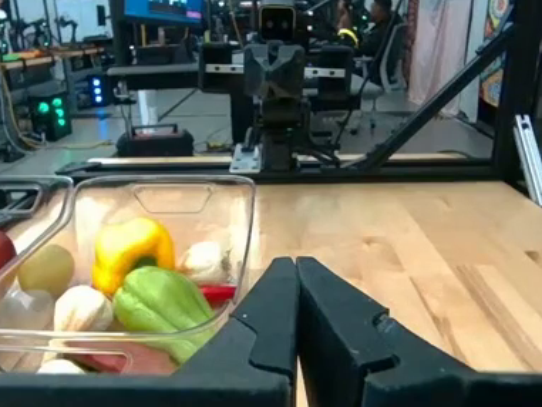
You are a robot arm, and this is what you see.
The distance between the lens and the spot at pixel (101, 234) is 405 millimetres.
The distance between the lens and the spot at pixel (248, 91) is 584 millimetres.
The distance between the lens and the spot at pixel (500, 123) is 776 millimetres.
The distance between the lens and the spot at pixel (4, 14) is 4364 millimetres.
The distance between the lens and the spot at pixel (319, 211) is 666 millimetres.
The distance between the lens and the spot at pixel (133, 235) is 399 millimetres.
